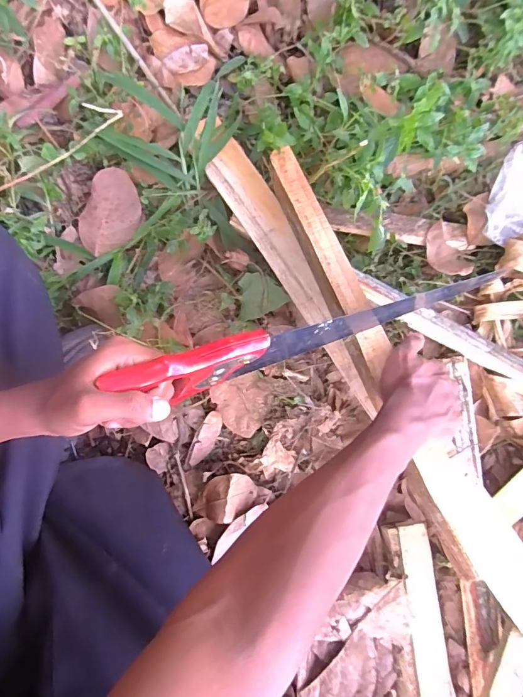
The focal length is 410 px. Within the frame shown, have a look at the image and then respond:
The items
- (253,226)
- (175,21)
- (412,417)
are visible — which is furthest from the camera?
(175,21)

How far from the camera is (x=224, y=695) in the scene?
0.19m

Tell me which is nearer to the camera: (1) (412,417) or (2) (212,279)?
(1) (412,417)

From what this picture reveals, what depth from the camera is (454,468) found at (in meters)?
0.44

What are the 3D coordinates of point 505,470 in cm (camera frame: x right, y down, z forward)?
(30.4, 15.2, 50.8)

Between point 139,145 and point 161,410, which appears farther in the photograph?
point 139,145

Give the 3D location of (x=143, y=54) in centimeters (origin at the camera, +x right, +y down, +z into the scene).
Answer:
(-16.9, -42.0, 58.1)

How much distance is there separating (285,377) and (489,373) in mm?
263

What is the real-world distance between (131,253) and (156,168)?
0.379ft

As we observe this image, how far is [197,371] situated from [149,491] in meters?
0.20

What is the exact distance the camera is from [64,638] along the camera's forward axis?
325 millimetres

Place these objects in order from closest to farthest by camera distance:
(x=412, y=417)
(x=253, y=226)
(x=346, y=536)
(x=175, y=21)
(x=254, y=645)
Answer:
(x=254, y=645), (x=346, y=536), (x=412, y=417), (x=253, y=226), (x=175, y=21)

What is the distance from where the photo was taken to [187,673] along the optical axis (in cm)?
19.4

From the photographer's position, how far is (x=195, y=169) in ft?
1.79

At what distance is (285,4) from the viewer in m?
0.59

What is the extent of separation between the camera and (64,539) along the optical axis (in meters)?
0.40

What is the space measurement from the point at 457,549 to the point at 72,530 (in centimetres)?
38.0

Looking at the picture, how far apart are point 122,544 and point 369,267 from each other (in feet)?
1.46

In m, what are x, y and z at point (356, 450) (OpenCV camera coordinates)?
(0.077, 0.083, 0.330)

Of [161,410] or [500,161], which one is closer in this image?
[161,410]

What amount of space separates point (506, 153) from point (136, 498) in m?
0.65

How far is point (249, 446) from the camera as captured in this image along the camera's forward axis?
0.52 meters

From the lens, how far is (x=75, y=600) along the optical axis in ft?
1.14
